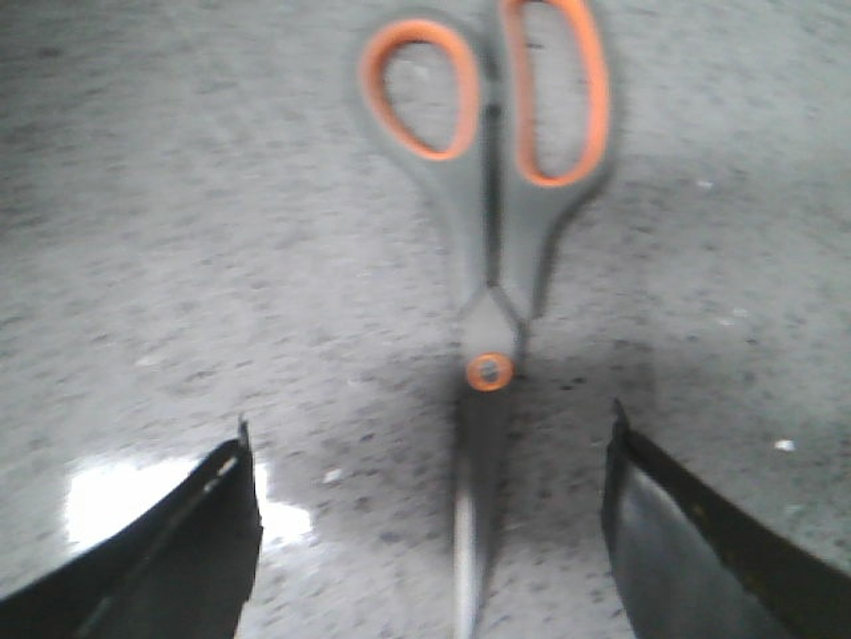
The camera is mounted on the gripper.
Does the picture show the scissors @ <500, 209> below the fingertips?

no

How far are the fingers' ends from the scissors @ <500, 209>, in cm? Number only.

9.7

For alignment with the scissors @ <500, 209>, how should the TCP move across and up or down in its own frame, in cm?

2.1 right, 3.0 up

